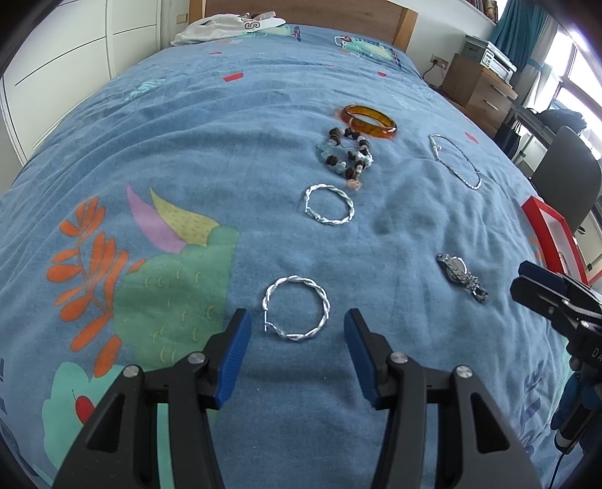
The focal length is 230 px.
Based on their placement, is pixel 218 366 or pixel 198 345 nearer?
pixel 218 366

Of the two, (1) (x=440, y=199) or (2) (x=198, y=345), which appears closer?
(2) (x=198, y=345)

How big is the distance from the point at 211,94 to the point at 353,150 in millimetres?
209

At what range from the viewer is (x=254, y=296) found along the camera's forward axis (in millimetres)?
128

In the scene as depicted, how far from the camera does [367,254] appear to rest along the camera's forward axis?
156 mm

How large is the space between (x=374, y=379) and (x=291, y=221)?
0.115m

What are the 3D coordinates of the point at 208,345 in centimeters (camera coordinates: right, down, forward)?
(-3.7, 3.8, 8.4)

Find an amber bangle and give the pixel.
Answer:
(371, 121)

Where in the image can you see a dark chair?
(567, 176)

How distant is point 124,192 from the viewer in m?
0.148

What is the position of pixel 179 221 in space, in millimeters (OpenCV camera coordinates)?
(-82, -22, 144)

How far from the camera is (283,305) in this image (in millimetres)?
129

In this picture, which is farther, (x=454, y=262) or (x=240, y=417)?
(x=454, y=262)

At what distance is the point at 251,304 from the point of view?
0.126 meters

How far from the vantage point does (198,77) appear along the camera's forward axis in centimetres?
29.6

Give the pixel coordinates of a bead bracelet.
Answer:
(347,154)

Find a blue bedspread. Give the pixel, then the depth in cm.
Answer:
(233,150), 18.4 cm

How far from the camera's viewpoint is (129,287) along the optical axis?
0.115 m

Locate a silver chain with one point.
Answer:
(455,161)

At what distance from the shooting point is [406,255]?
0.161 meters

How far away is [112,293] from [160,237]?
51mm

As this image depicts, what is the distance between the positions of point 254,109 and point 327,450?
314mm

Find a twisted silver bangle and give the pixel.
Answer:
(297, 313)
